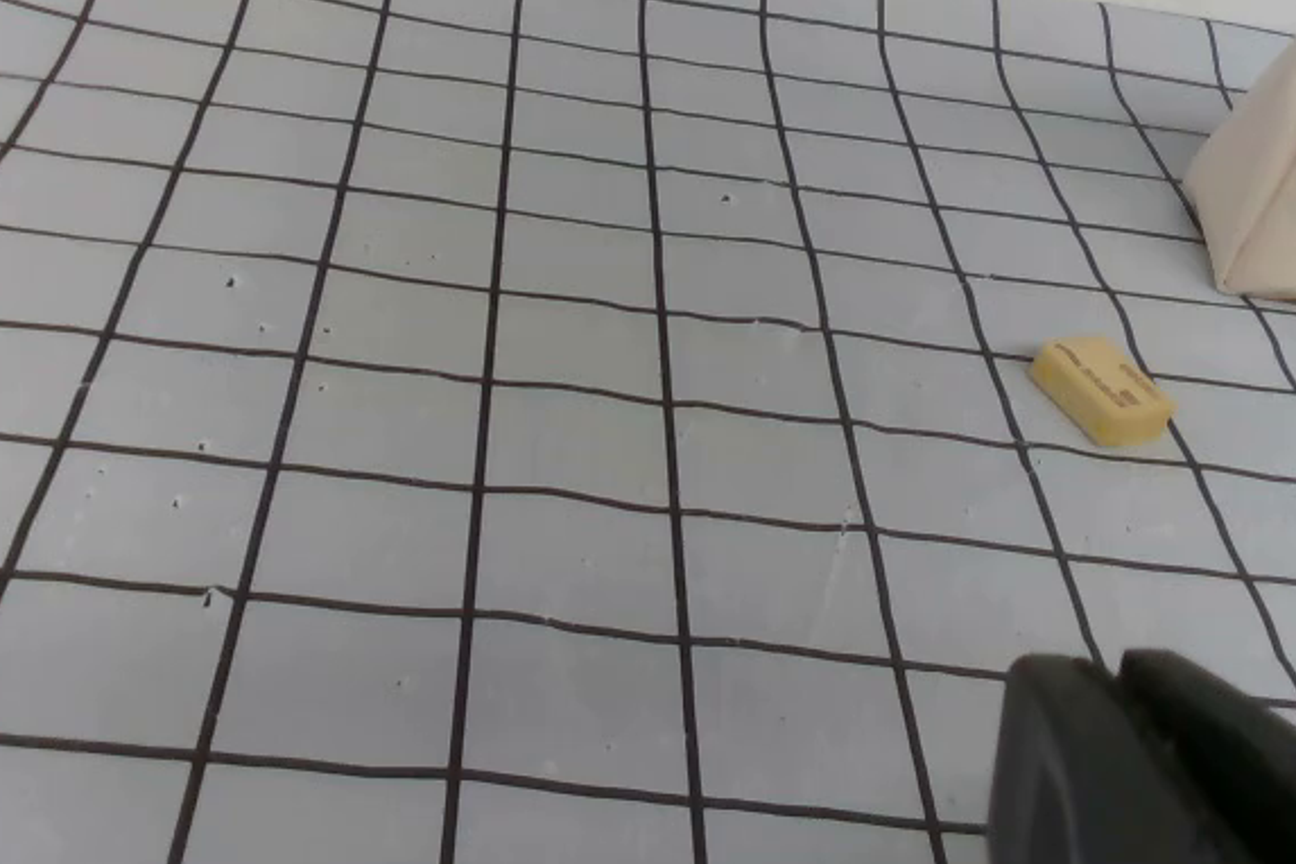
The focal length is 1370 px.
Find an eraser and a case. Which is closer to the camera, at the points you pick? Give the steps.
Eraser: pixel (1102, 390), depth ≈ 41.2 cm
Case: pixel (1265, 209), depth ≈ 45.5 cm
Depths: 41.2 < 45.5
Closer: eraser
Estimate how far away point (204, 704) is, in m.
0.291
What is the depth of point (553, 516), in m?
0.347
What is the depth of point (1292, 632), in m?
0.365
